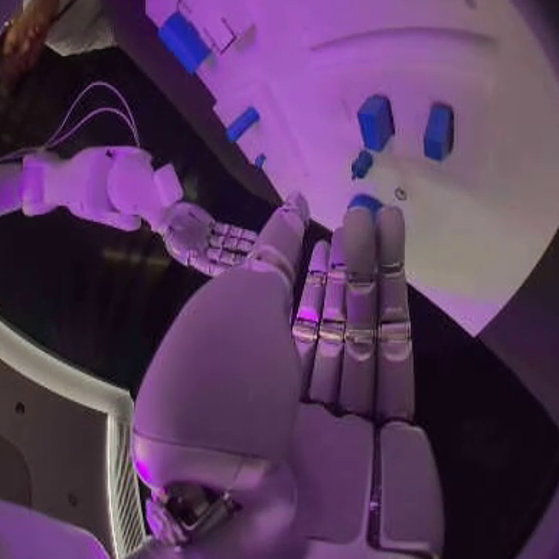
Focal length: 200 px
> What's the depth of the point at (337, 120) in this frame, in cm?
About 12.4 cm from the camera.
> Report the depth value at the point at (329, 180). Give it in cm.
Depth: 20.6 cm.
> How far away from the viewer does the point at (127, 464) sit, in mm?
It's about 971 mm away.
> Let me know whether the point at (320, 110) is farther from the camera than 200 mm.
Nope
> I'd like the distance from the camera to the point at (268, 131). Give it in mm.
I'd estimate 213 mm.
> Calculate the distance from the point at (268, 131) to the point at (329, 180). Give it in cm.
About 8.8 cm, straight-line.
